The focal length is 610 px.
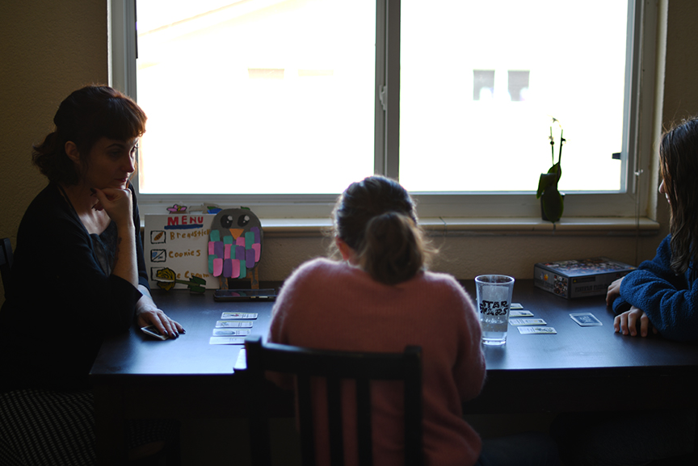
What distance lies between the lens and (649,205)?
217cm

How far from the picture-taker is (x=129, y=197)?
1591 millimetres

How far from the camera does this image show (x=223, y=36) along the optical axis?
212cm

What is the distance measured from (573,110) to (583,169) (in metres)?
0.21

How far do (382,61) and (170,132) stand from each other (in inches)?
30.4

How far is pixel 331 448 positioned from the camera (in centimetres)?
101

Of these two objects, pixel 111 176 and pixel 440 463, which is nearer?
pixel 440 463

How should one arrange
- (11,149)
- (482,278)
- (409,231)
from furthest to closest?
(11,149), (482,278), (409,231)

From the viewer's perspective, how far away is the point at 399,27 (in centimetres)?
211

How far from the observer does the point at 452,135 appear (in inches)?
85.9

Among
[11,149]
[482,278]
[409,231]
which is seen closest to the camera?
[409,231]

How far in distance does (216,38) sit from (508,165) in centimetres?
111

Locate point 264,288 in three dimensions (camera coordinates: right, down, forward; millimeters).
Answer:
(-262, 174, 1903)

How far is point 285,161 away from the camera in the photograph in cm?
218

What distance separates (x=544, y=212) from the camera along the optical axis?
2100 millimetres

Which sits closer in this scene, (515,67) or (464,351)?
(464,351)

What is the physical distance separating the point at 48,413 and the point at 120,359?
0.24m

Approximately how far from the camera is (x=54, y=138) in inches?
62.5

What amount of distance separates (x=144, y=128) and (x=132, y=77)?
0.57 metres

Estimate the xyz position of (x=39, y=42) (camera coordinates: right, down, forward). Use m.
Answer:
(-0.95, -0.59, 1.93)

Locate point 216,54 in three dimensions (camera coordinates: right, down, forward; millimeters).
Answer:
(-454, -610, 2124)

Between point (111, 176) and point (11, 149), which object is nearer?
point (111, 176)

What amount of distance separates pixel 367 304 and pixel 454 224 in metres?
1.09
